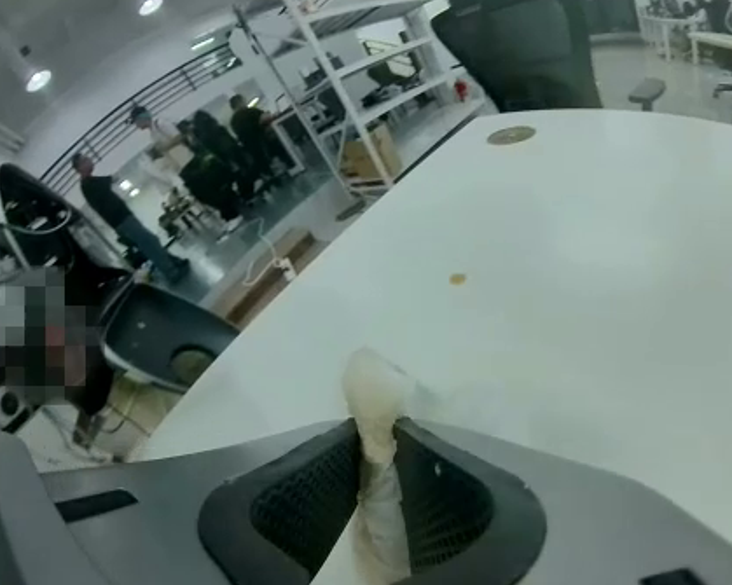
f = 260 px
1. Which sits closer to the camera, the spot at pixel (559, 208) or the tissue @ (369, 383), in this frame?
the tissue @ (369, 383)
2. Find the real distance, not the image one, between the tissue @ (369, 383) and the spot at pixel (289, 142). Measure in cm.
370.2 centimetres
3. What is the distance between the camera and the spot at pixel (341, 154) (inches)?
82.3 inches
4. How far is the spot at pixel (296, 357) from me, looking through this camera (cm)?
18.5 centimetres
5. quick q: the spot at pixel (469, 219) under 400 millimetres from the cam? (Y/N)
Y
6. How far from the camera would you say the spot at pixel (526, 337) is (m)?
0.113 metres
